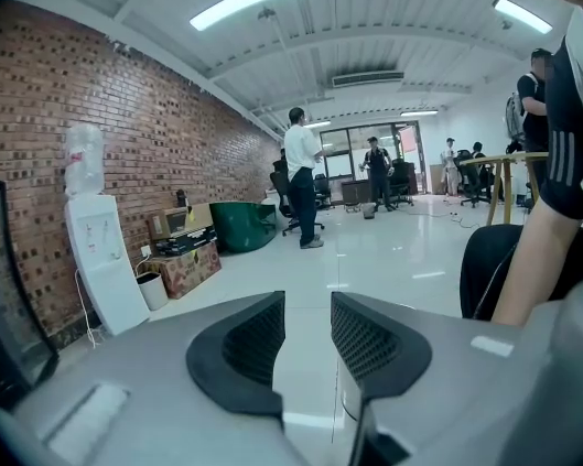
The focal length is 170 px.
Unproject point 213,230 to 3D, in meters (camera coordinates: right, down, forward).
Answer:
(-0.813, -0.012, 1.661)

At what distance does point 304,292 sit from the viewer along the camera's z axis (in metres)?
1.097

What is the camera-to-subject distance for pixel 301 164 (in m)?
1.662

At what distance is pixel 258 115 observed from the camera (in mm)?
3173

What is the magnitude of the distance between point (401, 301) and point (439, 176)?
5199 millimetres

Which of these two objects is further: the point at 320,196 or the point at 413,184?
the point at 320,196

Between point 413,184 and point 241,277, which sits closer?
point 241,277

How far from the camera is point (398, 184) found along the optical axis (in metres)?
3.214

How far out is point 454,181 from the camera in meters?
3.024

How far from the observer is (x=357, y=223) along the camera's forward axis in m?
2.600

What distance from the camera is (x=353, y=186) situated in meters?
3.850

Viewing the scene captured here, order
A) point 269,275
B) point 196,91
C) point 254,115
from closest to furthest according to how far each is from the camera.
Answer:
point 269,275 → point 196,91 → point 254,115

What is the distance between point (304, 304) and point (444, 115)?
20.135 ft

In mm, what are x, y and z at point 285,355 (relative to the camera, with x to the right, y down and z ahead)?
(-31, 532, 650)

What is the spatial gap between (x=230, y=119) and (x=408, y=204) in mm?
4169

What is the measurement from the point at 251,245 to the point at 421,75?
4484 mm

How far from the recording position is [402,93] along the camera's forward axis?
2438mm

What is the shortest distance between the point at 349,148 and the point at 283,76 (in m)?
2.935

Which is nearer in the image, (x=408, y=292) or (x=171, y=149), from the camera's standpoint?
(x=408, y=292)

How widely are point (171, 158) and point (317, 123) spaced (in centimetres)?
380.2

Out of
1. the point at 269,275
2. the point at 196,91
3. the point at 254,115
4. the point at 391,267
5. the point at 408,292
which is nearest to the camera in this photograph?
the point at 408,292

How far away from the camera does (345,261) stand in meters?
1.410

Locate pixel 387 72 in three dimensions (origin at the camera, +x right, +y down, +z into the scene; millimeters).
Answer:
(1641, -2775, 1806)
